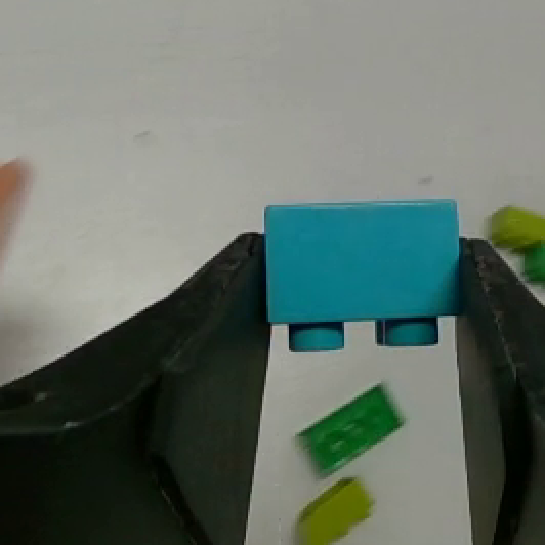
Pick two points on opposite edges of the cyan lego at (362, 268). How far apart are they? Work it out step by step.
Real size ≈ 1.9 cm
Opposite edges: (360, 204), (364, 320)
Size in pixels = √((364 − 360)² + (320 − 204)²) = 116 px
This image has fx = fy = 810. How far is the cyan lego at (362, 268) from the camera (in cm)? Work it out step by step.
Depth = focal length × real size / size in pixels = 810 × 1.9 / 116 = 13.3 cm
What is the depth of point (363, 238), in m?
0.135
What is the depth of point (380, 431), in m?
0.528
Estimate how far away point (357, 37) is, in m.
0.639
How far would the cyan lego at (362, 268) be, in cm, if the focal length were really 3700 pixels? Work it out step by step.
Depth = focal length × real size / size in pixels = 3700 × 1.9 / 116 = 60.6 cm
